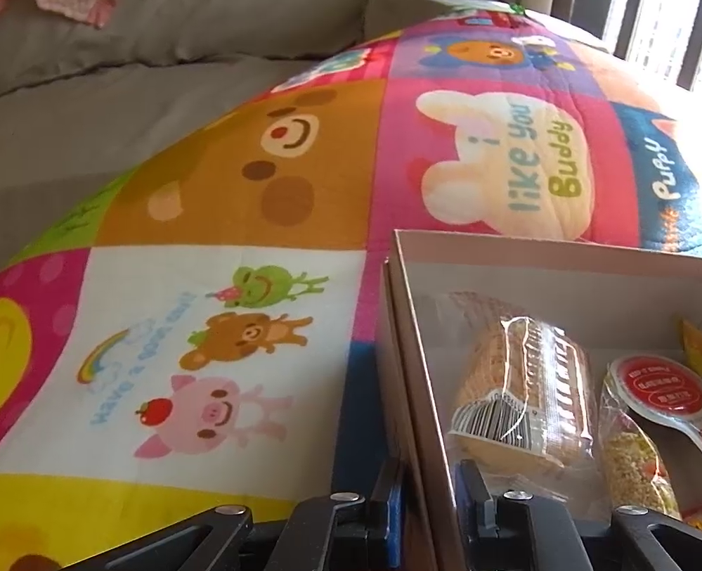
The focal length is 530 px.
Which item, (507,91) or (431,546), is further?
(507,91)

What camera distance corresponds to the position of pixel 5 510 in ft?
0.605

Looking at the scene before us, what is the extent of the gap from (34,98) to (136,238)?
0.901 m

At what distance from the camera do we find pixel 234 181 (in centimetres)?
35.9

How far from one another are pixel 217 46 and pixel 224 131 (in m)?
0.877

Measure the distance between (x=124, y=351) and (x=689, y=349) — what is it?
1.037 feet

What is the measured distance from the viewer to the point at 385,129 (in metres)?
0.375

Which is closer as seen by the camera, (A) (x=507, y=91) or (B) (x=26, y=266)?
(B) (x=26, y=266)

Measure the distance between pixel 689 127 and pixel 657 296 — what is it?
0.275 metres

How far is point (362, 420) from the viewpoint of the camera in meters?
0.222

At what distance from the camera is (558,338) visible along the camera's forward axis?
8.40 inches

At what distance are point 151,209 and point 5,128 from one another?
0.741m

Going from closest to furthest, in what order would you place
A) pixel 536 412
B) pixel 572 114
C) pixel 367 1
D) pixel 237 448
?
pixel 536 412, pixel 237 448, pixel 572 114, pixel 367 1

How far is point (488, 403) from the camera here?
17.8 cm

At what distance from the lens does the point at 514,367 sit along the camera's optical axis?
0.192 metres

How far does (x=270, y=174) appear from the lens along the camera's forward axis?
0.360 metres

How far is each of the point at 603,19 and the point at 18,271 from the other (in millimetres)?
1354

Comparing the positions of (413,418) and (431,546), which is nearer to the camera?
(431,546)

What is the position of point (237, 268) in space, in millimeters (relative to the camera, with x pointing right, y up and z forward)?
(-73, 12, 337)

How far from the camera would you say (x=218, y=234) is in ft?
1.133

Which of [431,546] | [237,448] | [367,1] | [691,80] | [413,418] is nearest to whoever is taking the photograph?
[431,546]

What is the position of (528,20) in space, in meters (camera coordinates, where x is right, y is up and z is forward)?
(0.226, 0.372, 0.629)

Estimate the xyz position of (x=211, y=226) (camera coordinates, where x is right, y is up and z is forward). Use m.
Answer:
(-0.094, 0.041, 0.347)
